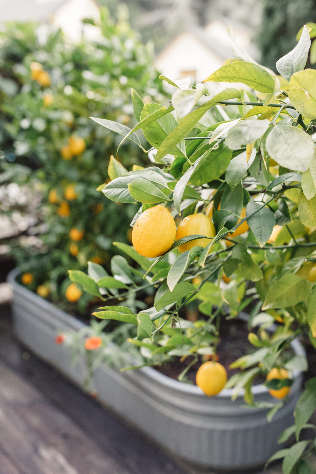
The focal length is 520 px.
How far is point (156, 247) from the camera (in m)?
0.73
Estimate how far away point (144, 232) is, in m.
0.73
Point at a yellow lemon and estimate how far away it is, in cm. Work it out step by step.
Pixel: (154, 232)
Endpoints: (145, 256), (163, 206)
Size in pixels = √((163 - 145)² + (256 - 206)²) = 53 px
Real size ≈ 7.5 cm
Depth = focal length · real size / size in pixels = 520 · 7.5 / 53 = 73.6 cm
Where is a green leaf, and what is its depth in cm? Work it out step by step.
Pixel: (192, 122)
Endpoints: (156, 155), (235, 89)
Size in pixels = √((235 - 156)² + (155 - 89)²) = 103 px
Real size ≈ 13.1 cm
Depth = focal length · real size / size in pixels = 520 · 13.1 / 103 = 66.1 cm
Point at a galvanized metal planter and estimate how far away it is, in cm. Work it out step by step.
Pixel: (162, 397)
Endpoints: (15, 322), (273, 452)
Size in pixels = √((273 - 15)² + (452 - 322)²) = 289 px
Real size ≈ 95.0 cm
Depth = focal length · real size / size in pixels = 520 · 95.0 / 289 = 170.9 cm
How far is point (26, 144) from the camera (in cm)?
208.8
